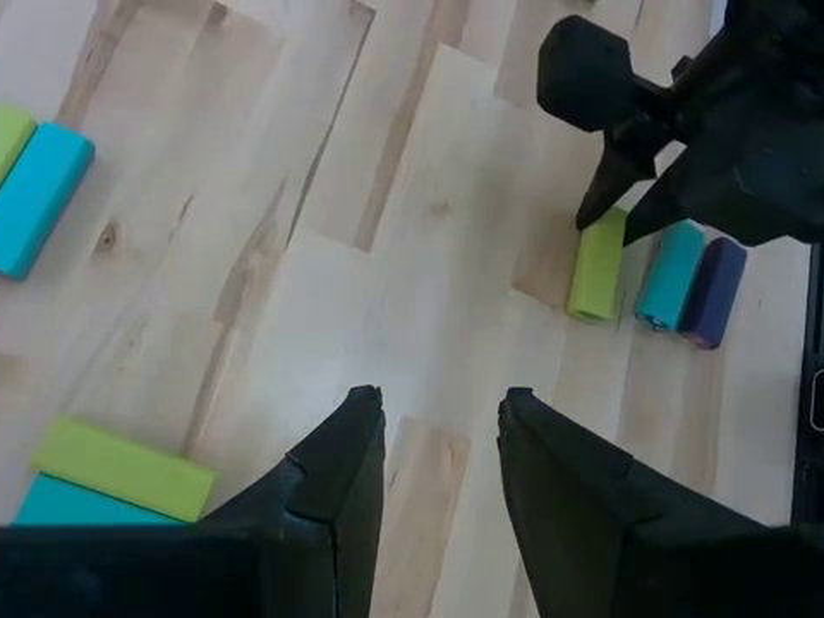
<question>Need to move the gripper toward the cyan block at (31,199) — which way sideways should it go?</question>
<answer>left</answer>
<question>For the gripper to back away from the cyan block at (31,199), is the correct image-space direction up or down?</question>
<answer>down</answer>
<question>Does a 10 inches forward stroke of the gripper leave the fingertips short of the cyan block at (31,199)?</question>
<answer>no</answer>
